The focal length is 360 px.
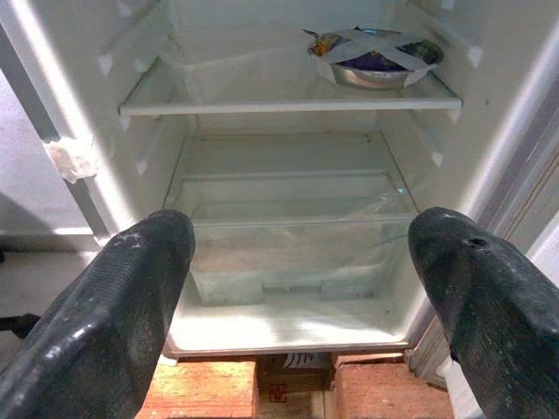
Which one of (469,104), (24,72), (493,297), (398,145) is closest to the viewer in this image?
(493,297)

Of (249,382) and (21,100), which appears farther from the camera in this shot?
(249,382)

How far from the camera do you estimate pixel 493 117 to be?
1.113 feet

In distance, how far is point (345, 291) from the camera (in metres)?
0.657

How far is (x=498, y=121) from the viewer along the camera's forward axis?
1.092ft

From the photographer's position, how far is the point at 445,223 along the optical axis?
0.295ft

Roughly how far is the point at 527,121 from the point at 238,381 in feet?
1.867

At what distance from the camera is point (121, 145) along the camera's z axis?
398 millimetres

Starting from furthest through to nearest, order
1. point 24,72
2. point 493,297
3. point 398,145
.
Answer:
point 398,145
point 24,72
point 493,297

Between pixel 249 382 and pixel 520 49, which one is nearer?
pixel 520 49

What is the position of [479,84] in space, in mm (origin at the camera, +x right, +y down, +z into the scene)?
(201, -125, 356)

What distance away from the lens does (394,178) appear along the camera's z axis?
1.915 ft

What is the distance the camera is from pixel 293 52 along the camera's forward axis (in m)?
0.405

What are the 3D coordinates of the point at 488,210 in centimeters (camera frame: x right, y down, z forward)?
(21.7, 0.2, 36.8)

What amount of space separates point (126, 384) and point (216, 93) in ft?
1.214

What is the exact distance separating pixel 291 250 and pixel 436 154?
0.253 metres

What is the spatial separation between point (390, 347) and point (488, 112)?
1.453 ft

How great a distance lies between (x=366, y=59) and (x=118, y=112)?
282 mm

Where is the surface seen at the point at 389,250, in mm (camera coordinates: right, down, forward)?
(178, 67, 576)

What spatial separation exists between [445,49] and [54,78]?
1.318 ft

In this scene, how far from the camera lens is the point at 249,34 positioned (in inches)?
17.22

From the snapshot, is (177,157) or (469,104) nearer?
(469,104)

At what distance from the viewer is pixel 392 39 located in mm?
441
